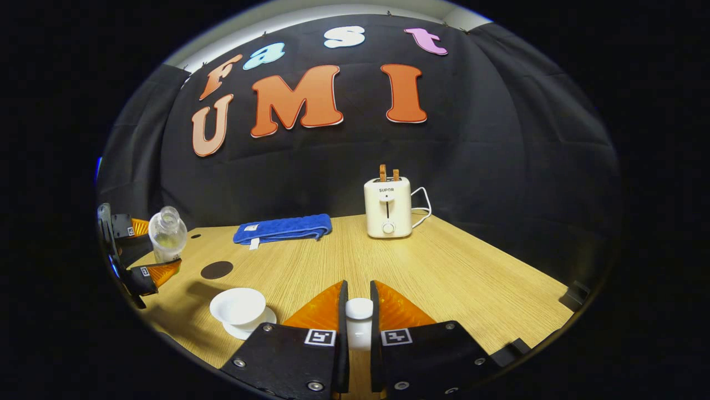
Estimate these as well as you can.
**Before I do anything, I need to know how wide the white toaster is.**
4.7 inches

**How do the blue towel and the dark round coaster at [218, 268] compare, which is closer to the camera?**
the dark round coaster

